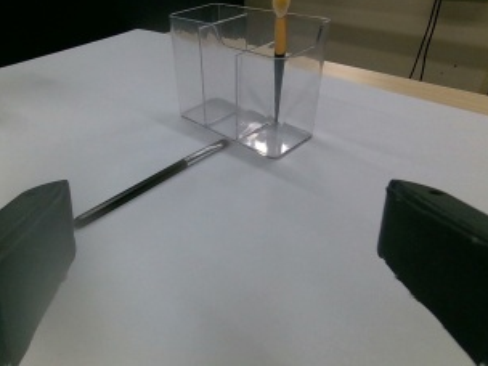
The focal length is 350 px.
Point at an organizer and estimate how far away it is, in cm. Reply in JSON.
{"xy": [220, 69], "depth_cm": 28.6}
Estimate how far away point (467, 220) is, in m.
0.072
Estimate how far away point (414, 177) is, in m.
0.258
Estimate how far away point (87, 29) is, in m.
1.092
